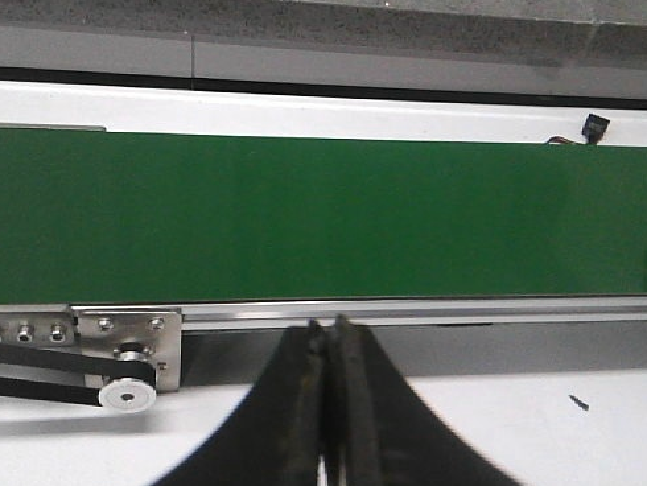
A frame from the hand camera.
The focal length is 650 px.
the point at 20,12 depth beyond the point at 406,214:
0.13 meters.
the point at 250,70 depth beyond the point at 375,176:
0.18 meters.
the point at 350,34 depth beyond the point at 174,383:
0.23 meters.
